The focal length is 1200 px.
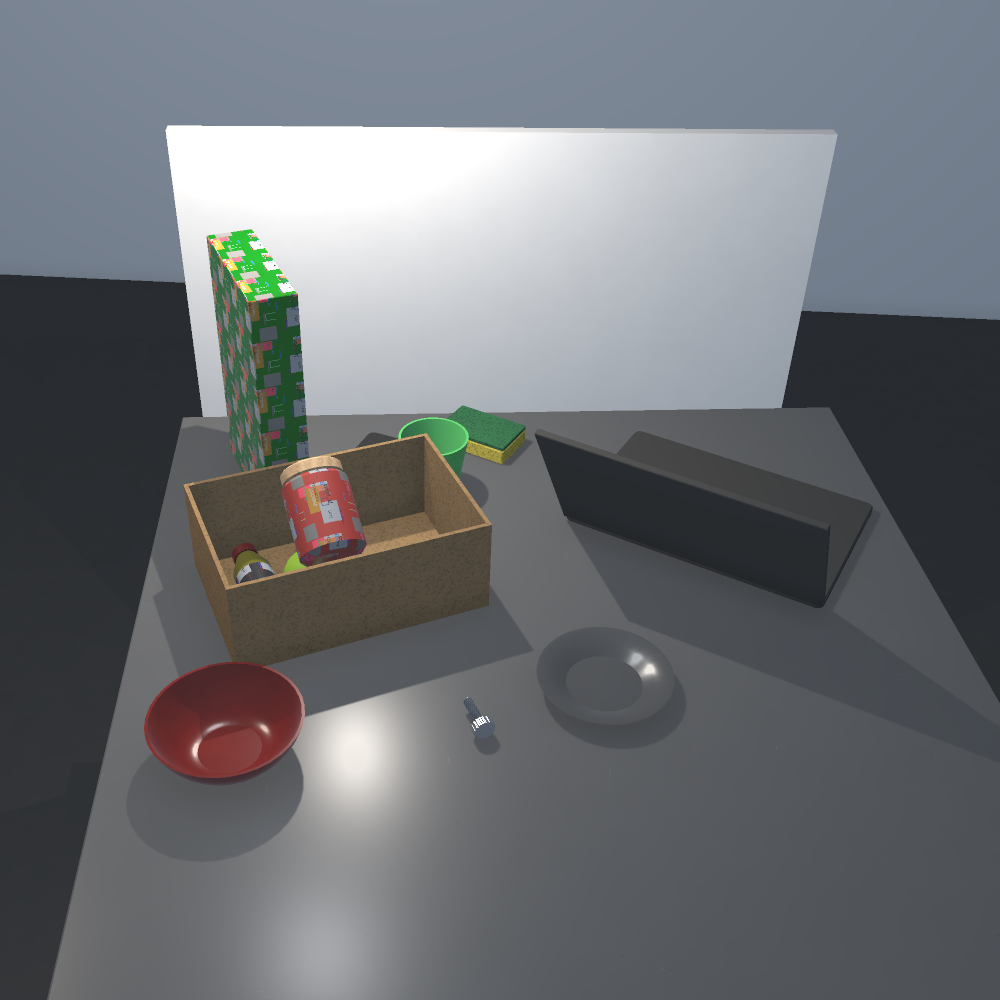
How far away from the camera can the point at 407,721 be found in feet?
4.135

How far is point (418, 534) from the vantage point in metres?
1.512

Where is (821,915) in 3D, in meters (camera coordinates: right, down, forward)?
(0.291, 0.376, 1.088)

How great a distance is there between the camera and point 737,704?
1298mm

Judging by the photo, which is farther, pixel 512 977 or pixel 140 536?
pixel 140 536

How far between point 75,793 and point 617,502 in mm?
1404

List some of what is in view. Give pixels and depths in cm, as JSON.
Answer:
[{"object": "jar", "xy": [321, 511], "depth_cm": 131.4}, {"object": "laptop", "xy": [709, 512], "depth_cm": 133.4}]

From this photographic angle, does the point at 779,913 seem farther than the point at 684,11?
No

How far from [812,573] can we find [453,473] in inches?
16.83

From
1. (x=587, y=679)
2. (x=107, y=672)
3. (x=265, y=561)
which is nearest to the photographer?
(x=587, y=679)

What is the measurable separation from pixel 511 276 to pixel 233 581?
27.93 inches

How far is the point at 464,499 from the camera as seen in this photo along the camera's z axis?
1.395 metres

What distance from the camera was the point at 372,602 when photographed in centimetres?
133.2

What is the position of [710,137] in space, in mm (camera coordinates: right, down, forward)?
(309, -532, 1762)

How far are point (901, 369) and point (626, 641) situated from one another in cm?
269.6

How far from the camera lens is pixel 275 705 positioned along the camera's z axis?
1.242 meters

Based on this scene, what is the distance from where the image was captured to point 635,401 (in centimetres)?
202.4

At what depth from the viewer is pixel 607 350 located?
6.432ft
